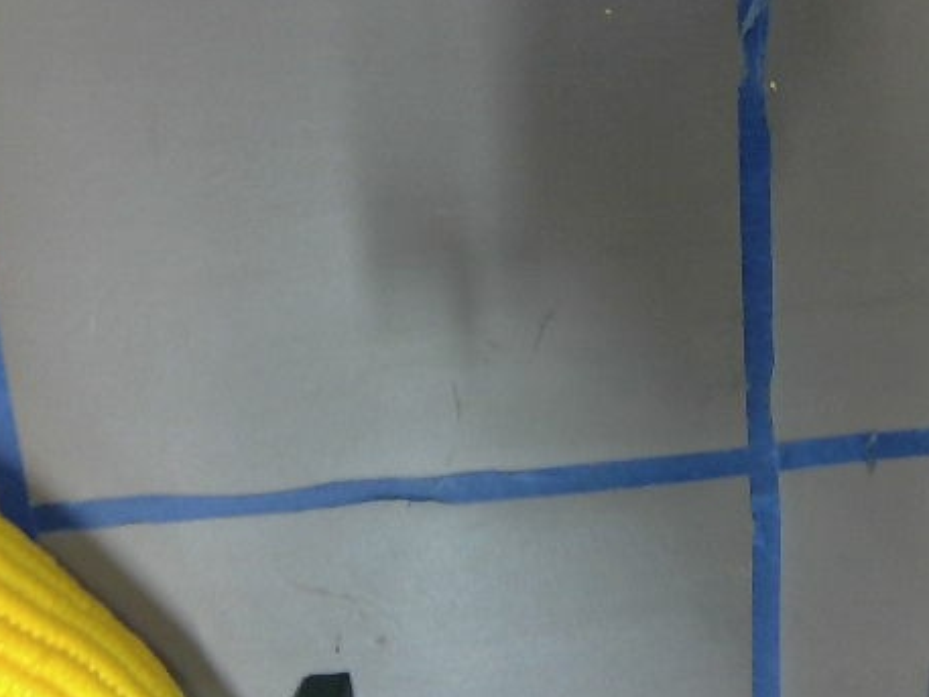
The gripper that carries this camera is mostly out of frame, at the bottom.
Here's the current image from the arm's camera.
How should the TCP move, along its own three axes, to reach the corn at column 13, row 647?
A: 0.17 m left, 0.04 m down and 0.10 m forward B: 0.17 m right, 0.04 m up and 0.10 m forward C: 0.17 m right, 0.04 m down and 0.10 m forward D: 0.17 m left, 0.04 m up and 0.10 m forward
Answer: A
